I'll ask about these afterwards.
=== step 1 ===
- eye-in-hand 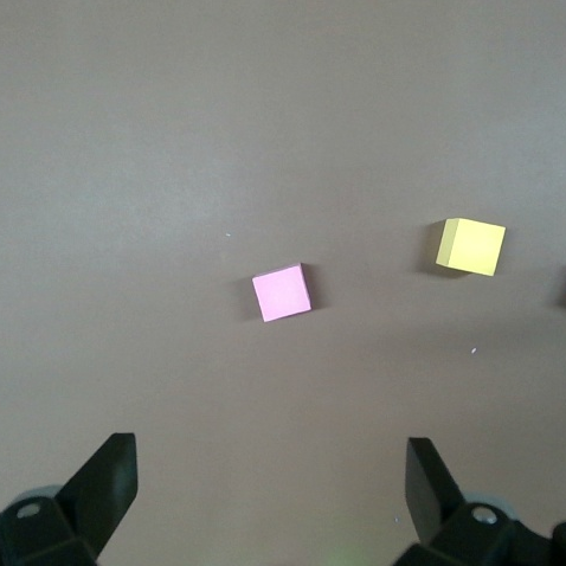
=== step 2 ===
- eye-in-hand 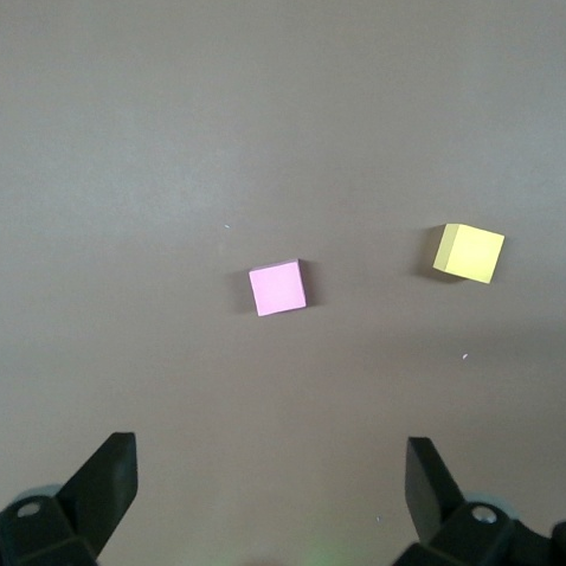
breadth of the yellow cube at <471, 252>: 7.4 cm
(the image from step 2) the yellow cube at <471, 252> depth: 57.7 cm
